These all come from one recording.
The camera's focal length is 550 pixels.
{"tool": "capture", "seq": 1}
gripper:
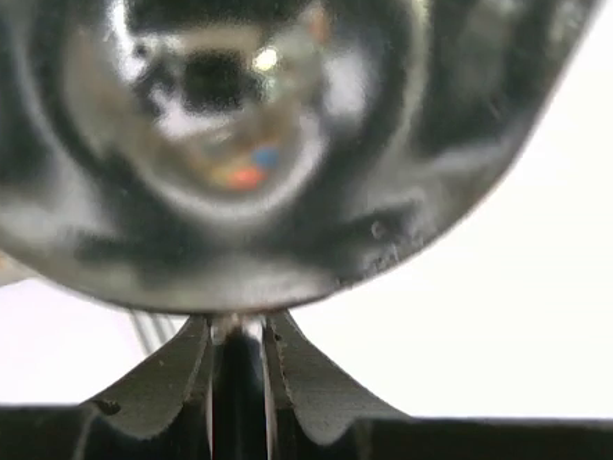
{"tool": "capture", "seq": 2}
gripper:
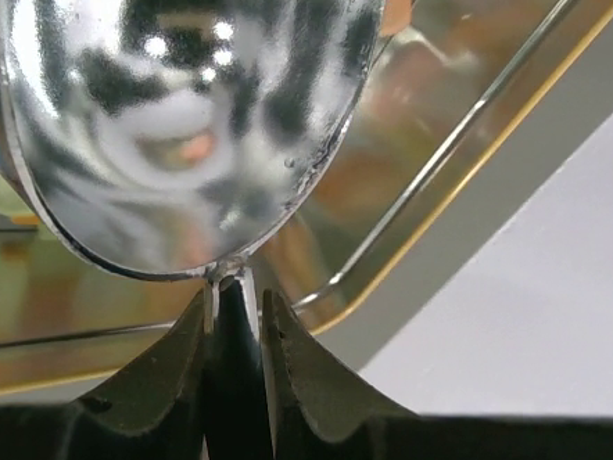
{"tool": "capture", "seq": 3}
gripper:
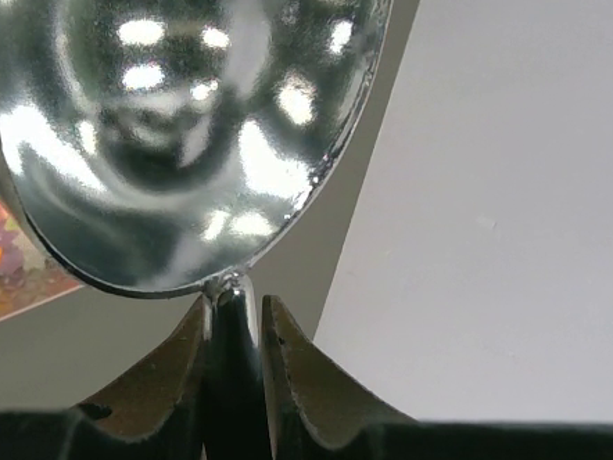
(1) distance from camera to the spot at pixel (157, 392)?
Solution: The range from the camera to the spot at pixel (157, 392) is 0.079m.
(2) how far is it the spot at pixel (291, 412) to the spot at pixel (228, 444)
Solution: The spot at pixel (291, 412) and the spot at pixel (228, 444) are 0.030m apart.
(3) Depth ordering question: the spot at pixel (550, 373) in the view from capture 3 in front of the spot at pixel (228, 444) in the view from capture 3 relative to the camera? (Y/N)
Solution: N.
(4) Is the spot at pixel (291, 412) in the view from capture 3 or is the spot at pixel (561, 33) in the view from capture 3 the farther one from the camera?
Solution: Depth comparison of the spot at pixel (291, 412) in the view from capture 3 and the spot at pixel (561, 33) in the view from capture 3: the farther is the spot at pixel (561, 33) in the view from capture 3.
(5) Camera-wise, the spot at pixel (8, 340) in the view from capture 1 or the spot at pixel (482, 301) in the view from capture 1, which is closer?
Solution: Of the two, the spot at pixel (8, 340) in the view from capture 1 and the spot at pixel (482, 301) in the view from capture 1, the one nearest the camera is the spot at pixel (482, 301) in the view from capture 1.
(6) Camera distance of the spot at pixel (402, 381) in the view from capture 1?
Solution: The spot at pixel (402, 381) in the view from capture 1 has a depth from the camera of 0.392m.
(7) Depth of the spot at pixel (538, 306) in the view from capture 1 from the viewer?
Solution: The spot at pixel (538, 306) in the view from capture 1 has a depth from the camera of 0.312m.
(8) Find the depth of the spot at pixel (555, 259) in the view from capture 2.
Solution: The spot at pixel (555, 259) in the view from capture 2 is at a depth of 0.340m.
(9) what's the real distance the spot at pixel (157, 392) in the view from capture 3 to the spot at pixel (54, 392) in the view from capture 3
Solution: Measured in 3D, the distance from the spot at pixel (157, 392) in the view from capture 3 to the spot at pixel (54, 392) in the view from capture 3 is 0.480m.
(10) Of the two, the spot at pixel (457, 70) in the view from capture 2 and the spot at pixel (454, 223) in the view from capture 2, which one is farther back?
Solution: Looking at the spot at pixel (457, 70) in the view from capture 2 and the spot at pixel (454, 223) in the view from capture 2, the one further back is the spot at pixel (454, 223) in the view from capture 2.
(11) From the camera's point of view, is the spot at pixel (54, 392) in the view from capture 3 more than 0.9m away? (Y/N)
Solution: N.
